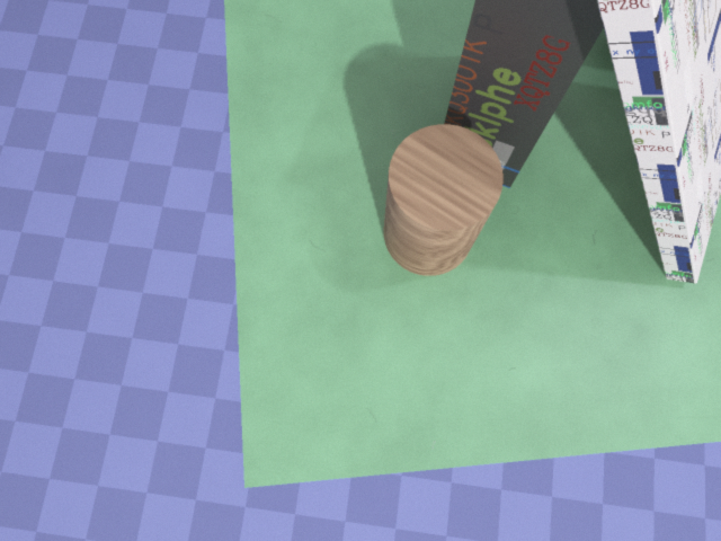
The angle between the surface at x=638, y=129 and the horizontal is 90°.
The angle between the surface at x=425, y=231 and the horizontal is 89°.
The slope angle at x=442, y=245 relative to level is 90°.
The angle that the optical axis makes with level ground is 75°.
